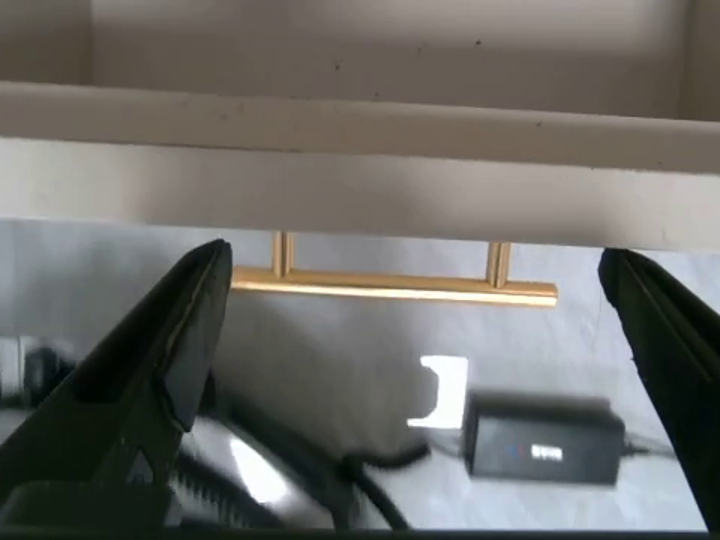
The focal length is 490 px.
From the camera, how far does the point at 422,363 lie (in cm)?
68.7

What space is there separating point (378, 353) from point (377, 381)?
4.1cm

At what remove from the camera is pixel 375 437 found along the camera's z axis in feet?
2.305

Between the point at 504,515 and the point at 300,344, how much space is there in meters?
0.391

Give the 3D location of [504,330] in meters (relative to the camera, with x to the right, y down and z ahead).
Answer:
(0.201, 0.084, 0.677)

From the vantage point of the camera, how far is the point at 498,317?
67.9 centimetres

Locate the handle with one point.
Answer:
[393,288]

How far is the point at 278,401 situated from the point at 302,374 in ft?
0.172

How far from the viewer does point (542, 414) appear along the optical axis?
670mm

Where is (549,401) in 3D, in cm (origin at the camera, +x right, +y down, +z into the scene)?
(26.8, 18.5, 68.3)

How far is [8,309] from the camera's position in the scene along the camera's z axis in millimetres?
749

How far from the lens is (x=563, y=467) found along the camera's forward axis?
66.7 cm

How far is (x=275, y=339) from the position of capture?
69.2 cm

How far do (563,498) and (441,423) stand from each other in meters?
0.213

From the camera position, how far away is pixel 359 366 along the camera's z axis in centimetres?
69.2
